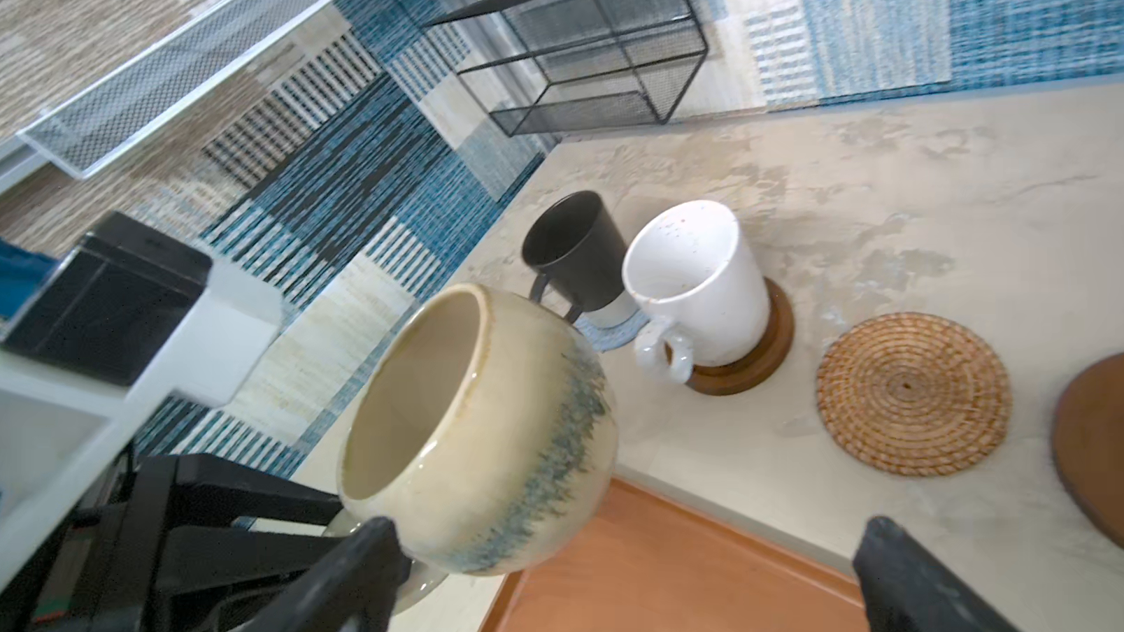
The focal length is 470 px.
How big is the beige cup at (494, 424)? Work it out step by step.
Physical span ≈ 10.5 cm
Edge pixels: (337, 479), (607, 385)
Span in the image = √((607 - 337)² + (479 - 385)²) = 286 px
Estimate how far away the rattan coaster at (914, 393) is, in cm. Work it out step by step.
Physical span ≈ 10.4 cm
Edge pixels: (914, 312), (914, 476)
Span in the image = 476 - 312 = 164 px
Distance from the camera = focal length × physical span / span in the image = 470 × 10.4 / 164 = 29.8 cm
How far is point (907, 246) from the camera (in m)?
0.37
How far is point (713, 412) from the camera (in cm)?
36.3
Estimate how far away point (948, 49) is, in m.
0.45
